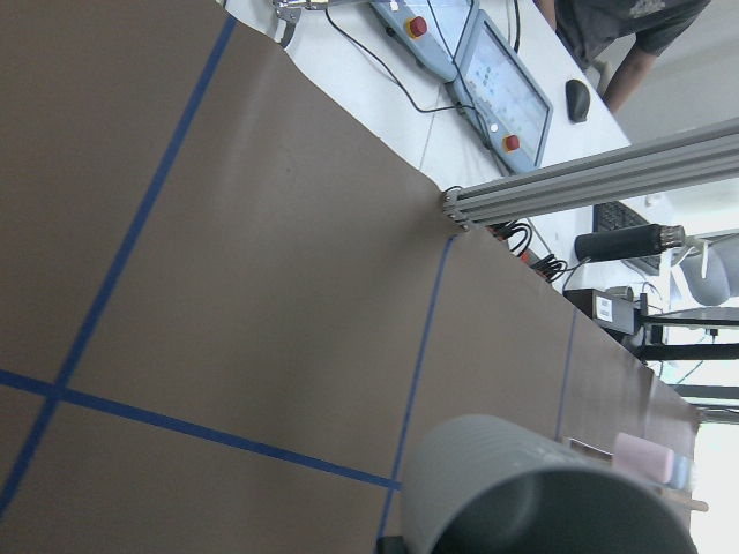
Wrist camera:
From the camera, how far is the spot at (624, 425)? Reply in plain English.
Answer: Measured from the camera, the spot at (624, 425) is 45.3 in away.
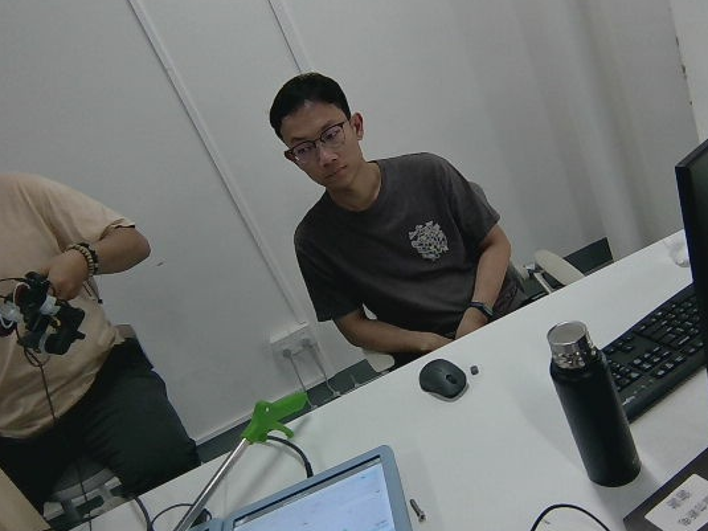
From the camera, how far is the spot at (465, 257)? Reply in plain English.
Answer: Measured from the camera, the spot at (465, 257) is 60.0 in away.
